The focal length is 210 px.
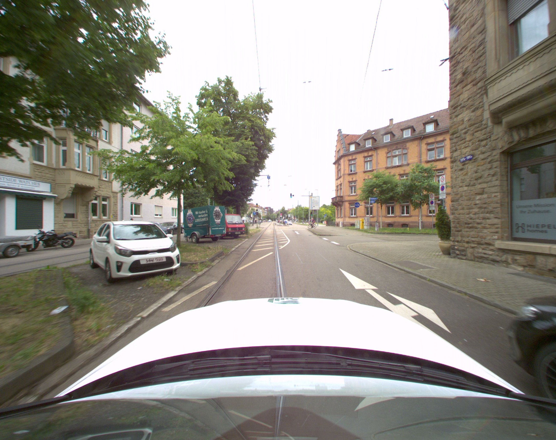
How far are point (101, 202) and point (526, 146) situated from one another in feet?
86.6

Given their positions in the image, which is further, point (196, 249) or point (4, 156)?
point (196, 249)

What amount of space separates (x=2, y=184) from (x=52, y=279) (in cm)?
1313

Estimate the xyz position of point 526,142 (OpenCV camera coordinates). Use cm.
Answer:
(652, -202, 555)

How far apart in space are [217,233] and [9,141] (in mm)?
10076

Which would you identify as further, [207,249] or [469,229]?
[207,249]

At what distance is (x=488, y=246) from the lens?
20.6 feet

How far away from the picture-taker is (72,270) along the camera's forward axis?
6.57m

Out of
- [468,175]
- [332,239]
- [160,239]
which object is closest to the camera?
[160,239]

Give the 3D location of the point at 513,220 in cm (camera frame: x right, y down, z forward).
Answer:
(663, 6, 596)

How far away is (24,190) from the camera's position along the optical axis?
12.9m

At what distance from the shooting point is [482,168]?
21.1 feet

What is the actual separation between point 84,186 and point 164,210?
13827 mm

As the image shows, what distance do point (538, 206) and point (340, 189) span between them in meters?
34.3

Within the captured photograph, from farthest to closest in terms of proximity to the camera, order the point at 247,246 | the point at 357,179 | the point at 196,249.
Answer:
the point at 357,179 > the point at 247,246 > the point at 196,249

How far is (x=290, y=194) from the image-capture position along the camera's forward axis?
37.6 metres

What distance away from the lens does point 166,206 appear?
3016cm

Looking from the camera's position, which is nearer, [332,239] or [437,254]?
[437,254]

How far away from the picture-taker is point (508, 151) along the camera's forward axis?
600cm

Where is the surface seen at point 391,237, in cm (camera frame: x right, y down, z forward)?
(921, 154, 1751)

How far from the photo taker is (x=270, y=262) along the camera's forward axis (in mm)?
7567

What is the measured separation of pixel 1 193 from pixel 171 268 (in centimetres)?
1422

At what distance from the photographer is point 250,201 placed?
19.4 metres
